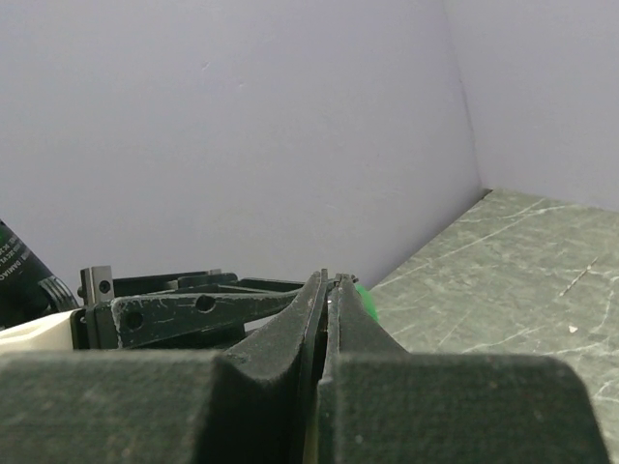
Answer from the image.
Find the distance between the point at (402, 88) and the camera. Roughly 29.2 inches.
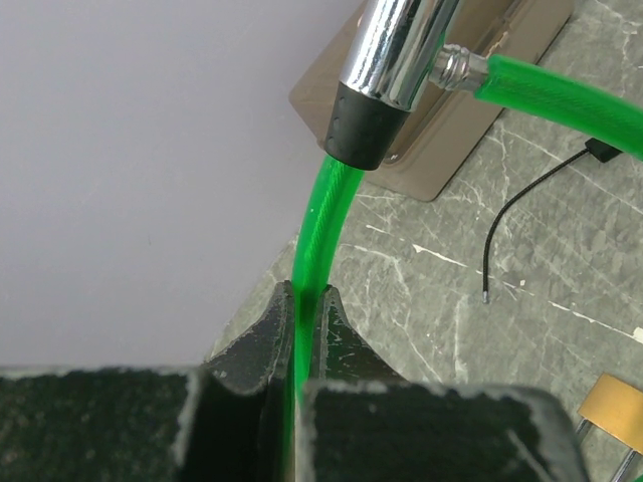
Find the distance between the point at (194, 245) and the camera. Roughly 29.6 inches.
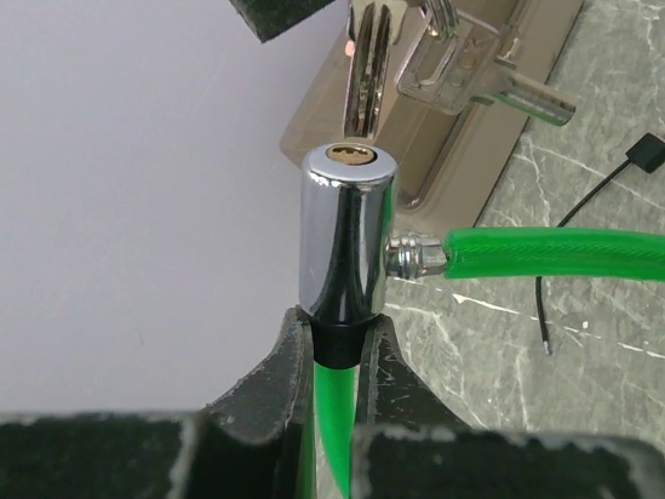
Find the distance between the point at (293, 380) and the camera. Roughly 3.7 inches.
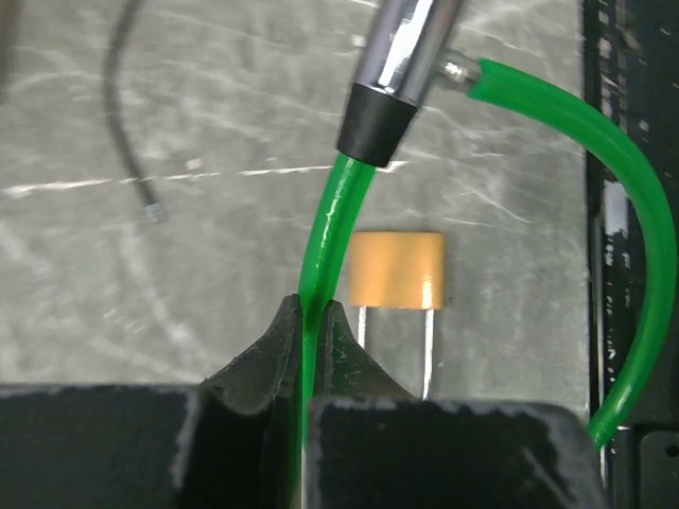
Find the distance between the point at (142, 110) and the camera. Roughly 13.6 inches.
